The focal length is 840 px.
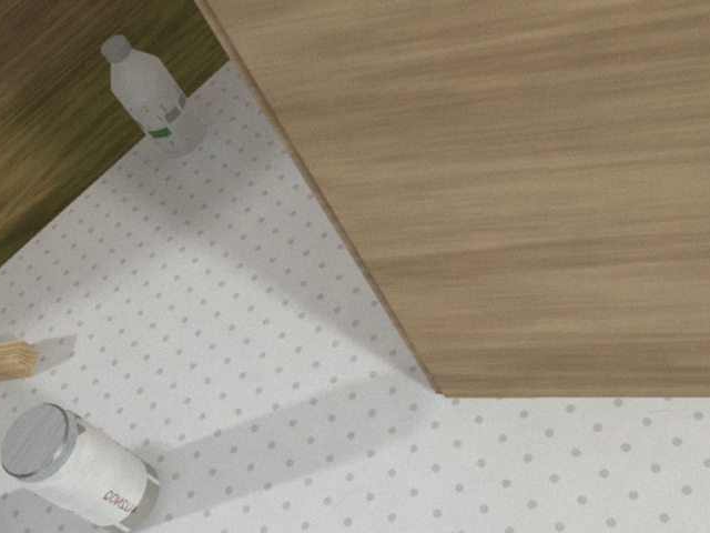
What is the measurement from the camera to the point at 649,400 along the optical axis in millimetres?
651

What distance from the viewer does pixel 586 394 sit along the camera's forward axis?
2.184 feet

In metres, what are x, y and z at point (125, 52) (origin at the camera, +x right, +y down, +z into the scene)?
(-0.247, -0.231, 0.915)

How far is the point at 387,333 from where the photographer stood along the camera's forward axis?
770mm

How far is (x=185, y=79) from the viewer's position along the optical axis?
1269 millimetres

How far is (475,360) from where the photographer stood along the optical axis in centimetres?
64.6

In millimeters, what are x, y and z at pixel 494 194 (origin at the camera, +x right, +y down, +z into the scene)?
(78, -40, 473)

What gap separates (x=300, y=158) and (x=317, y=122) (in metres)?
0.04

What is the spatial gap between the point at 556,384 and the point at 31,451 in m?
0.41

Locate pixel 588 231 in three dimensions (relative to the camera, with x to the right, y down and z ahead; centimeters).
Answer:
(13.6, -2.0, 48.7)

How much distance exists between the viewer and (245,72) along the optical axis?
0.43m

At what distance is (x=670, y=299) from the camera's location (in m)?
0.53

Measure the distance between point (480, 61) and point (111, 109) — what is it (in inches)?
36.40

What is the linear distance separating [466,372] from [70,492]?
327mm

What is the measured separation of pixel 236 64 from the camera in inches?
16.70

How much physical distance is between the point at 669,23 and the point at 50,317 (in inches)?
30.06

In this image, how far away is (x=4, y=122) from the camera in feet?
3.67

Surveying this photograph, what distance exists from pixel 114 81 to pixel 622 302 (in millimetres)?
631
